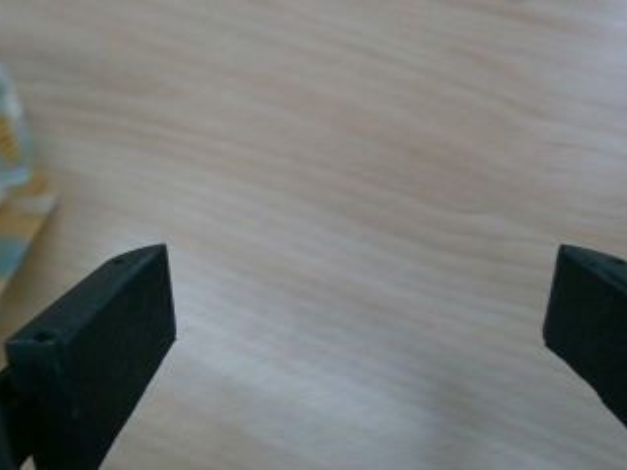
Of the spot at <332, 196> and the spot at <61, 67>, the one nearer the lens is the spot at <332, 196>.
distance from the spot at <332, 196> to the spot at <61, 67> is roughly 5.8 inches
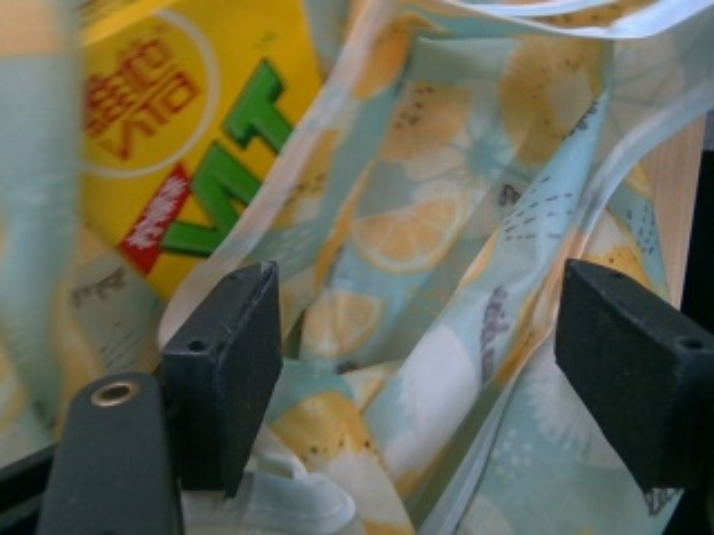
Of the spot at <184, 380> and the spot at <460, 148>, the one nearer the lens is the spot at <184, 380>.
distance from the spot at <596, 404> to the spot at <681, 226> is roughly 5.1 inches
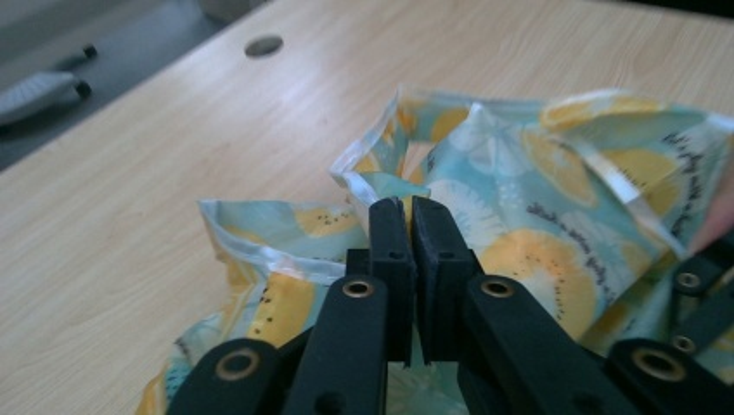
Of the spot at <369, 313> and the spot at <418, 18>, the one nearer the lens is the spot at <369, 313>.
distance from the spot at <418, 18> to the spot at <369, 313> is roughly 18.1 inches
